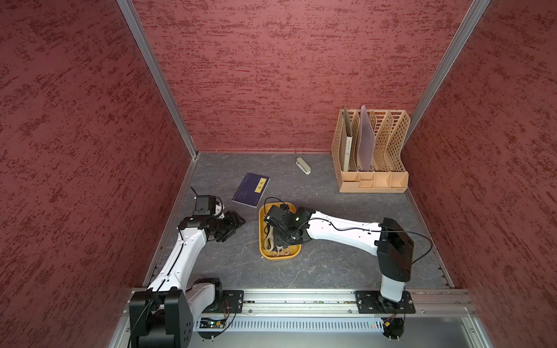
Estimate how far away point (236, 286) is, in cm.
78.9
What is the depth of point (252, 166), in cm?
117.0
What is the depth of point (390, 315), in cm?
73.6
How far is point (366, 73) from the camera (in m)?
0.907
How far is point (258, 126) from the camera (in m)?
1.127
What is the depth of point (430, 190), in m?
0.981
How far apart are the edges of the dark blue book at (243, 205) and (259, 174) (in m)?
0.185
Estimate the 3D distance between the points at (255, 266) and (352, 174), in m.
0.618
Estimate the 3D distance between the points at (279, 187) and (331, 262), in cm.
43.3
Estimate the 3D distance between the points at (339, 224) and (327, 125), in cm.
71.4
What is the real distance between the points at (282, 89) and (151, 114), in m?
0.569
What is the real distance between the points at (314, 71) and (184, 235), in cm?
79.2
